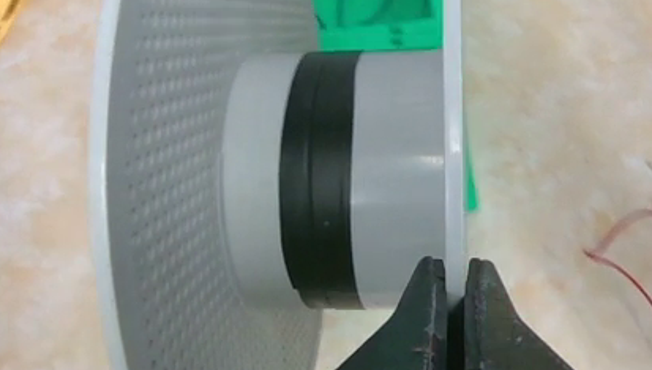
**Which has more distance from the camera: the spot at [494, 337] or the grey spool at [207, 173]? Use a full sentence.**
Between the spot at [494, 337] and the grey spool at [207, 173], the one that lies farther from the camera is the grey spool at [207, 173].

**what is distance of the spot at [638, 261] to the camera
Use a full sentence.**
The spot at [638, 261] has a depth from the camera of 42.7 cm.

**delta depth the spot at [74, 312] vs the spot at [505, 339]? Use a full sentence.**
Relative to the spot at [505, 339], the spot at [74, 312] is further back by 38.6 cm.

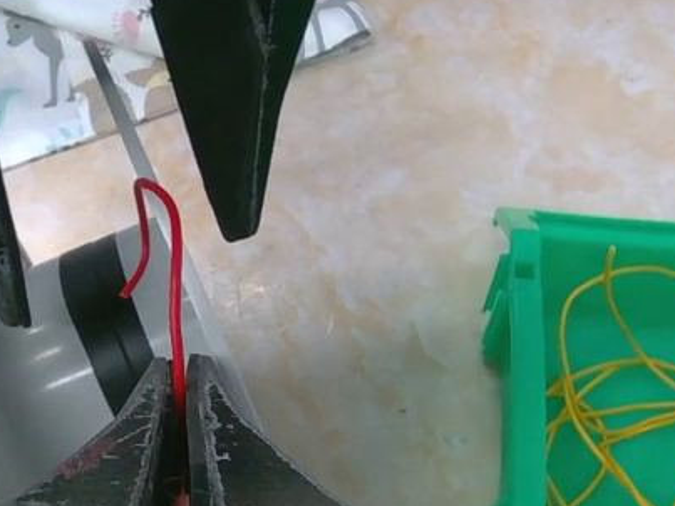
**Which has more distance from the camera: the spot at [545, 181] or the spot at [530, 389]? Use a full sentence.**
Between the spot at [545, 181] and the spot at [530, 389], the one that lies farther from the camera is the spot at [545, 181].

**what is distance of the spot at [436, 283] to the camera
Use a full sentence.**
The spot at [436, 283] has a depth from the camera of 35.8 cm.

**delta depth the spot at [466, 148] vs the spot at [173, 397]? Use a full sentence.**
Relative to the spot at [173, 397], the spot at [466, 148] is further back by 27.6 cm.

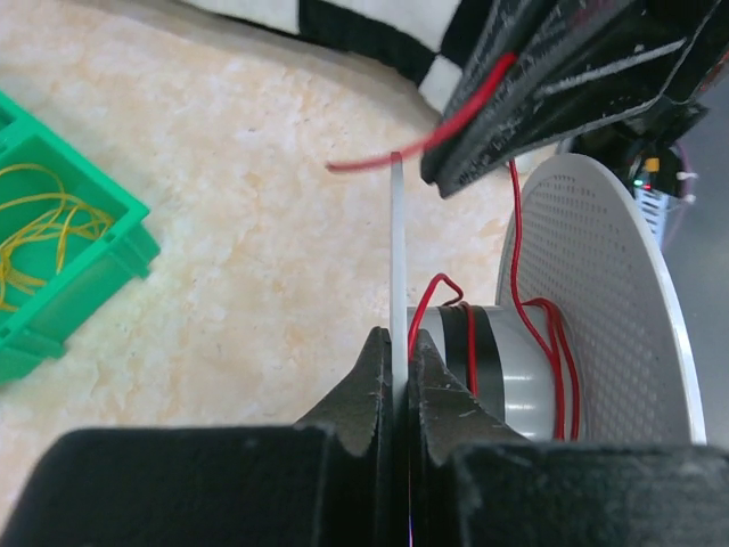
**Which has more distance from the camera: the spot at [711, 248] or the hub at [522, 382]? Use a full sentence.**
Between the spot at [711, 248] and the hub at [522, 382], the one that lies farther from the camera is the spot at [711, 248].

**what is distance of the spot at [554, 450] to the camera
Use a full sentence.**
The spot at [554, 450] has a depth from the camera of 3.2 cm.

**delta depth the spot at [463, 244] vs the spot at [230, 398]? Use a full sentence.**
Relative to the spot at [230, 398], the spot at [463, 244] is further back by 6.5 cm.

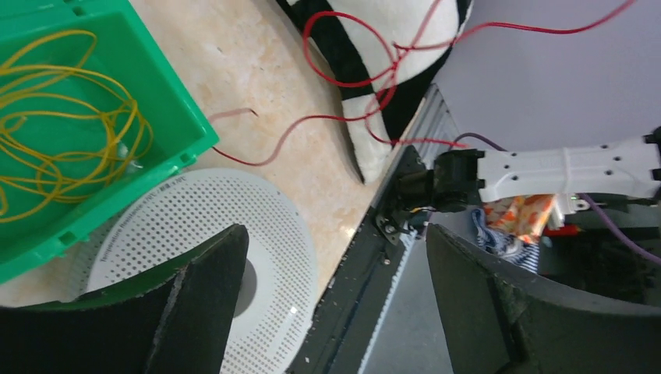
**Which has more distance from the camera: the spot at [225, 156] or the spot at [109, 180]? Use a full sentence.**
Between the spot at [225, 156] and the spot at [109, 180], the one that lies farther from the camera is the spot at [225, 156].

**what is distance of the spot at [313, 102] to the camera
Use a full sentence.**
The spot at [313, 102] has a depth from the camera of 47.6 cm.

